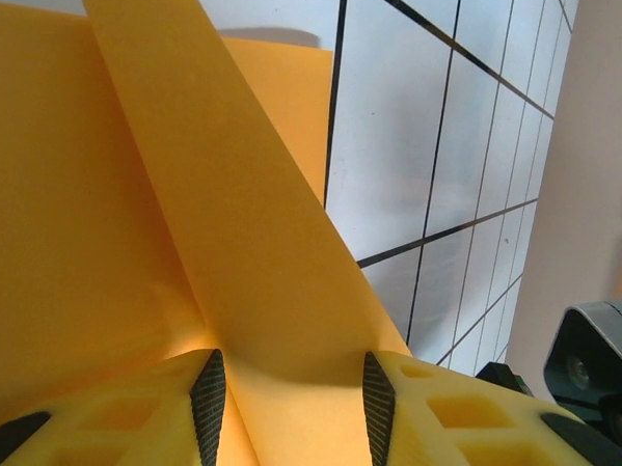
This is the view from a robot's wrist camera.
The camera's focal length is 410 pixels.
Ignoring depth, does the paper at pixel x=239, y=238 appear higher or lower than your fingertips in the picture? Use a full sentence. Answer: In the picture, the paper at pixel x=239, y=238 appears higher than the fingertips.
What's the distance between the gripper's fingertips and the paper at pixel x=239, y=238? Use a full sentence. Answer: The separation between the fingertips and the paper at pixel x=239, y=238 measures 3.5cm.
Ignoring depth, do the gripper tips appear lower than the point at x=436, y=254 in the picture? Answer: Yes.
